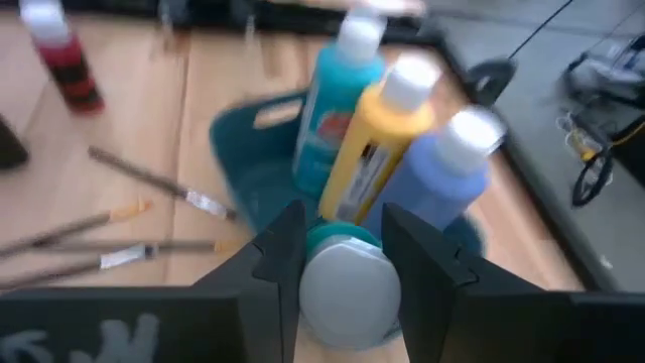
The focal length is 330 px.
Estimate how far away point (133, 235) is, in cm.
26.7
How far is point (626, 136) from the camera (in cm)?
190.9
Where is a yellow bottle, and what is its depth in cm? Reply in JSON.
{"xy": [393, 117], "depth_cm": 20.1}
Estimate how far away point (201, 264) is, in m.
0.27
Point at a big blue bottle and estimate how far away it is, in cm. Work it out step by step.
Position in the image: (437, 182)
Edge pixels: (404, 156), (473, 200)
Apparent span = √((473 − 404)² + (200 − 156)²) = 82 px
Real span ≈ 4.5 cm
Distance from the camera = focal length × real span ÷ apparent span = 330 × 4.5 ÷ 82 = 18.1 cm
